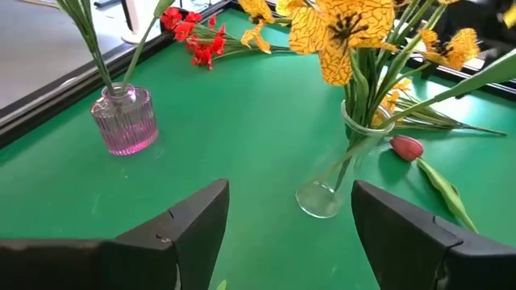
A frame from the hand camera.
To fit around the small ribbed pink vase at 122,111, the fingers should spread 6.3 centimetres.
Measured across, the bud at 407,146 comes to 4.2 centimetres.
The estimated distance from the bud at 407,146 to the small ribbed pink vase at 122,111 is 38.0 centimetres.
Between the small ribbed pink vase at 122,111 and the bud at 407,146, the one lying at greater depth is the bud.
